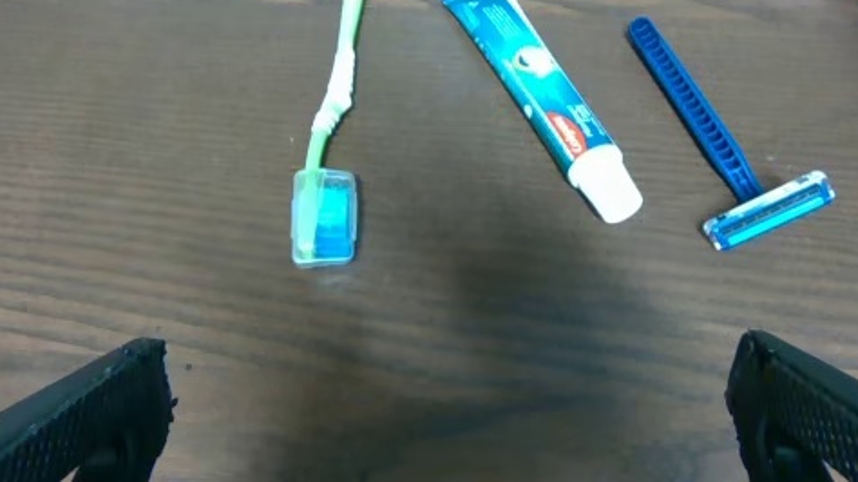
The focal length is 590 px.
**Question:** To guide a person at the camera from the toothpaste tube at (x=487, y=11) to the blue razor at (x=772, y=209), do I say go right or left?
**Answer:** right

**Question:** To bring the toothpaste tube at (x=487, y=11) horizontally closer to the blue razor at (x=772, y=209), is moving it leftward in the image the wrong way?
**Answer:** yes

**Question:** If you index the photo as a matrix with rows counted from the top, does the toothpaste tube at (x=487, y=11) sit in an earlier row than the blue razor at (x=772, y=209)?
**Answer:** yes

